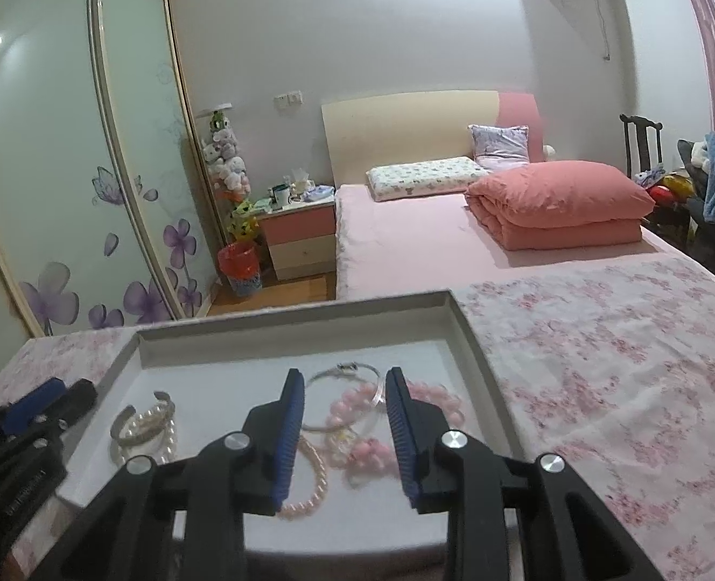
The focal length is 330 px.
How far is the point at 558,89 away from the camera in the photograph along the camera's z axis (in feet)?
5.822

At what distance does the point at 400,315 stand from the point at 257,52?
2195 millimetres

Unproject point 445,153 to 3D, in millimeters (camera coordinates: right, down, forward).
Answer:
(574, -888, 1964)

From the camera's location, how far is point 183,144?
69.45 inches

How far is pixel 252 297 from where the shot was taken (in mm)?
1973

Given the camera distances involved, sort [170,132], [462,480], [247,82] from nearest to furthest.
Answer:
[462,480] < [170,132] < [247,82]

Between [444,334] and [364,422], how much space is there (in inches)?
4.38

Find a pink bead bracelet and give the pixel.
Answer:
(362, 453)

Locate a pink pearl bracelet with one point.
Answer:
[319,492]

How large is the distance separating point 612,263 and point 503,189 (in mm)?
481

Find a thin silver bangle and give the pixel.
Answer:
(340, 377)

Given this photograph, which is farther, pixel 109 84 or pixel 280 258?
pixel 280 258

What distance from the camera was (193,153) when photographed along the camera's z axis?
74.09 inches

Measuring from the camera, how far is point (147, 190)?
1.379 meters

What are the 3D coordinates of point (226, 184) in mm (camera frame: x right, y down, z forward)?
(-814, -669, 1884)

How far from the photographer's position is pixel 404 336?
0.287 meters

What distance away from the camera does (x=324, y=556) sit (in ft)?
0.367

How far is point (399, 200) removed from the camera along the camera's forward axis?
1689 mm

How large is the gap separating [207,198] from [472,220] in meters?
1.712

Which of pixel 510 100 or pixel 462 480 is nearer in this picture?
pixel 462 480
